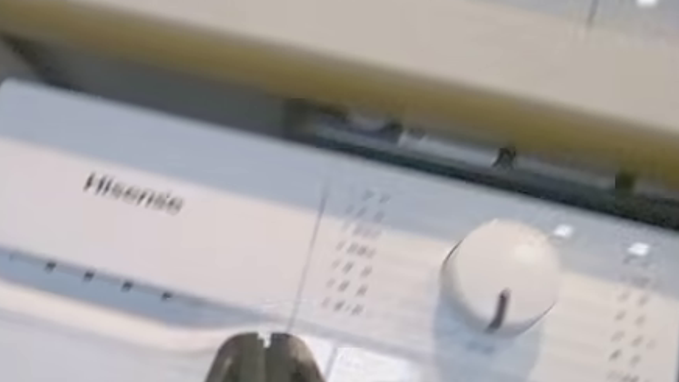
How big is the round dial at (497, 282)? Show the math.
Real span ≈ 5.5 cm
Edges: (464, 317), (546, 234)
Span in the image = sqrt((546 - 464)^2 + (317 - 234)^2) = 117 px
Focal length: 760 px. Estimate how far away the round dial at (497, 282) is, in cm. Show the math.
Depth = focal length * real span / span in the image = 760 * 5.5 / 117 = 35.7 cm
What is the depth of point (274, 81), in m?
0.387
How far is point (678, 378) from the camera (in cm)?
35.5
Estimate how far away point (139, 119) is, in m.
0.393
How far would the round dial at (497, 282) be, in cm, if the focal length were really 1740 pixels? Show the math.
Depth = focal length * real span / span in the image = 1740 * 5.5 / 117 = 81.8 cm
